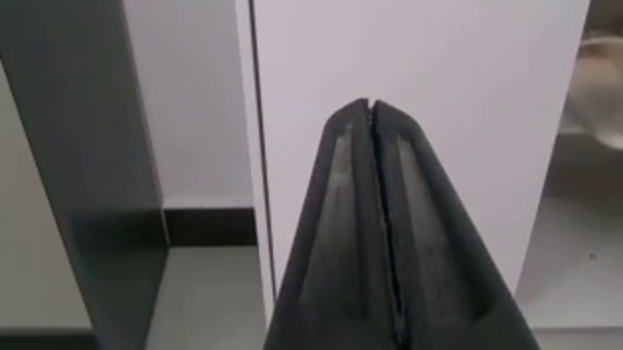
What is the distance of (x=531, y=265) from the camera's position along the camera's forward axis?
0.746 m

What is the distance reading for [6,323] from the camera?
0.675 m

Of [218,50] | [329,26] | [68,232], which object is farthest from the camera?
[218,50]

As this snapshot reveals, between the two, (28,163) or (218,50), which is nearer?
(28,163)

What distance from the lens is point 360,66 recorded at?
0.489m

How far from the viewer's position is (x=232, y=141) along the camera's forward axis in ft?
2.795

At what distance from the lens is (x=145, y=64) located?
0.781 metres

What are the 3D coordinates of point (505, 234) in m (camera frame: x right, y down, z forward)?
(0.174, 0.053, 0.600)

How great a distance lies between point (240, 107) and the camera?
81.6 cm

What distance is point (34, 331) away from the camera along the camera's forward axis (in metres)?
0.684

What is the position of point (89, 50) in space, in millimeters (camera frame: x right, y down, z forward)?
(-216, -121, 638)

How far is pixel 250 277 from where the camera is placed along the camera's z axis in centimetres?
91.0

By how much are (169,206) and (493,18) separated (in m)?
0.579

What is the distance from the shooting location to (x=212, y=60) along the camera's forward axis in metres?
0.780

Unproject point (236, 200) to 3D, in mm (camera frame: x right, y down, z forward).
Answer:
(-105, 35, 913)

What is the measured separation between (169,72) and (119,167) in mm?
134

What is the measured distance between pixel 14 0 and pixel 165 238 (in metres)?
0.490

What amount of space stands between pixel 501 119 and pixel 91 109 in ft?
1.274

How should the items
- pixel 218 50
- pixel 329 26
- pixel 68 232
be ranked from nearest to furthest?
pixel 329 26 → pixel 68 232 → pixel 218 50

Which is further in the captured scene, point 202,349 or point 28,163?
point 202,349

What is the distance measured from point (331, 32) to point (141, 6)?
1.139 ft

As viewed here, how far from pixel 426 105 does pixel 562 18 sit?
11.6 centimetres

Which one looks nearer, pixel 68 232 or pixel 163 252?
pixel 68 232
